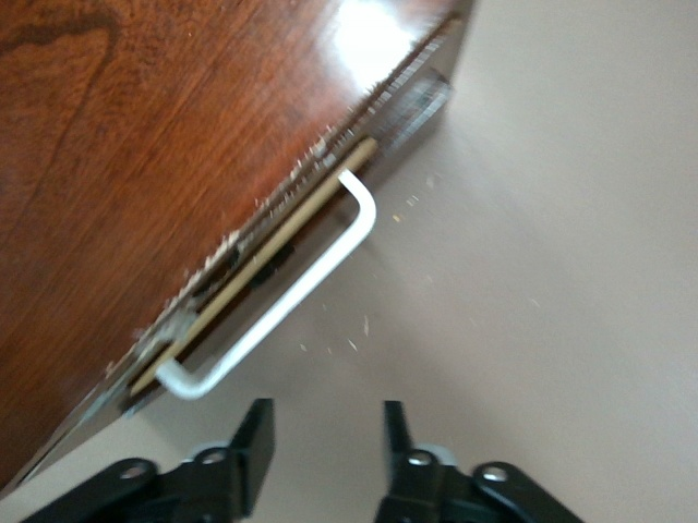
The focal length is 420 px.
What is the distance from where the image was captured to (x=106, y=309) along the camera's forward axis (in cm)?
19.3

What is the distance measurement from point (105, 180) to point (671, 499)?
50.1 cm

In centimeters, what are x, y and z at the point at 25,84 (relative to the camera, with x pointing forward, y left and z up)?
(18.4, 14.3, 8.0)

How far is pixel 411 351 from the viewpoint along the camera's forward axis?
0.389 metres

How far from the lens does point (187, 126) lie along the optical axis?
0.581 ft

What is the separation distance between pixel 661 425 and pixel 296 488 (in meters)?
0.342

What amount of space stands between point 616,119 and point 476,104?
0.373 feet

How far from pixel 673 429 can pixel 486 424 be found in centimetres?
15.8

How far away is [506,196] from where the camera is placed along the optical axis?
0.361 meters

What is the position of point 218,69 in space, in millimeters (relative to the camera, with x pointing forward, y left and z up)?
(172, 55, 81)

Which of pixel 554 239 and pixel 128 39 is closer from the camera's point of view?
pixel 128 39

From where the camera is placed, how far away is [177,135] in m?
0.178

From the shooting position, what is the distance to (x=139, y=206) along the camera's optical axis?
184mm

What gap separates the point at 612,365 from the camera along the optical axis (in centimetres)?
36.7

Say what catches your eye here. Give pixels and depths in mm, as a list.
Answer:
- handle bar (286, 309): 237 mm

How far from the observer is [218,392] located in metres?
0.419

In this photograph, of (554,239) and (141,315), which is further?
(554,239)

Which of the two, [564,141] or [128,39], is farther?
[564,141]
